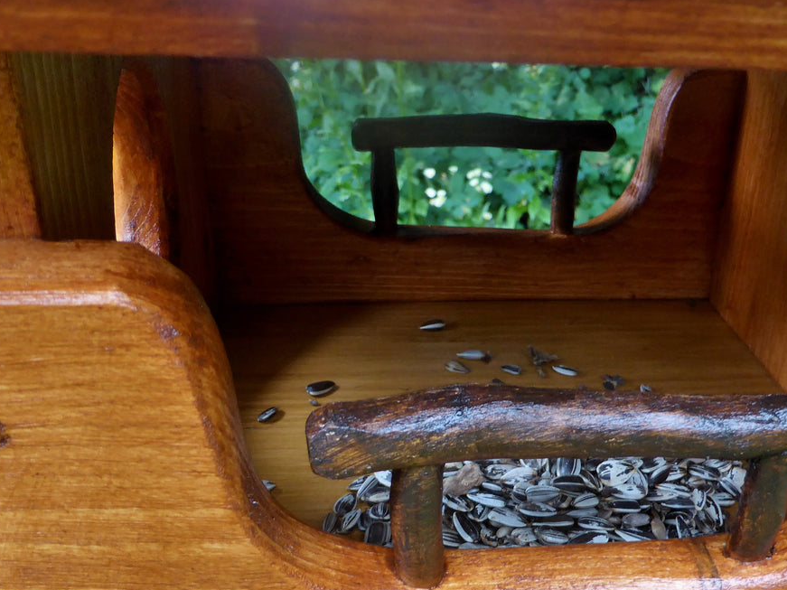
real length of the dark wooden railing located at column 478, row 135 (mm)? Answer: 149 mm
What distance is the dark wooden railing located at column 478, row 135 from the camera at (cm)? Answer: 71.7 cm
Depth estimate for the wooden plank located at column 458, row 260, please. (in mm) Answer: 746 mm
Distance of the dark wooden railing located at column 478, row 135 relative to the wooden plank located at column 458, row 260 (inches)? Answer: 3.0 in
